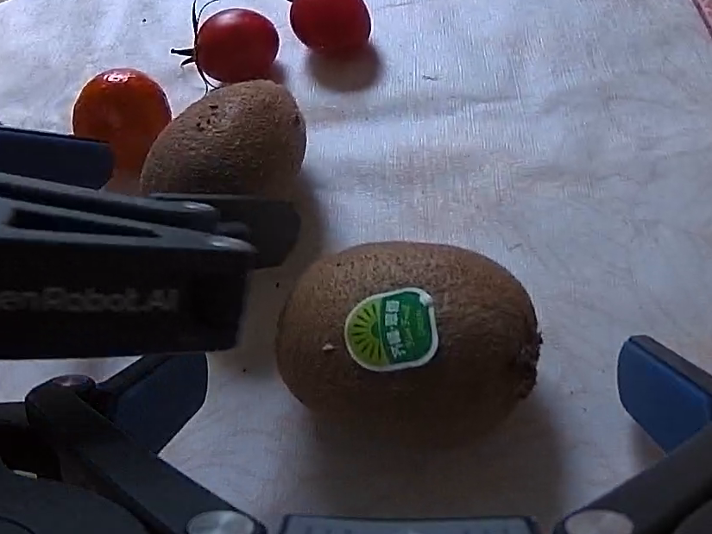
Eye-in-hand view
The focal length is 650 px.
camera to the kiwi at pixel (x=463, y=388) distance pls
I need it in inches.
5 inches.
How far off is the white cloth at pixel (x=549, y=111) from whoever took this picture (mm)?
218 millimeters.
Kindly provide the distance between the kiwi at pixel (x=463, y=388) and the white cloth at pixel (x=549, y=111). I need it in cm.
12 centimeters.
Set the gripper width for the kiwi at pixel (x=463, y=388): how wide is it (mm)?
62 millimeters.
